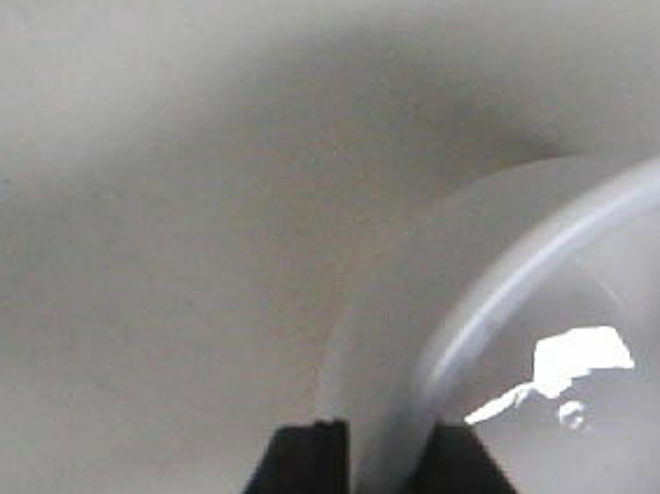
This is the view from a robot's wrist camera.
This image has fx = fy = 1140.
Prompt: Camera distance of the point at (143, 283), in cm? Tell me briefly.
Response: Relative to the camera, the point at (143, 283) sits at a depth of 20.6 cm.

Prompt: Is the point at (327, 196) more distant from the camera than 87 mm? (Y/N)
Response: Y

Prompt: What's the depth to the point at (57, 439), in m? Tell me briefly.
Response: The z-distance from the camera to the point at (57, 439) is 0.201 m.

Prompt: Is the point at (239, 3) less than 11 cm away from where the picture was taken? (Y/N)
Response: N

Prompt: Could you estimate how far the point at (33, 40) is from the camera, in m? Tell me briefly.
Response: The distance between the lens and the point at (33, 40) is 0.203 m.

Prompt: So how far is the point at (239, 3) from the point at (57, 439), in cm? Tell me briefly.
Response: From the point at (239, 3) to the point at (57, 439) it is 8.5 cm.

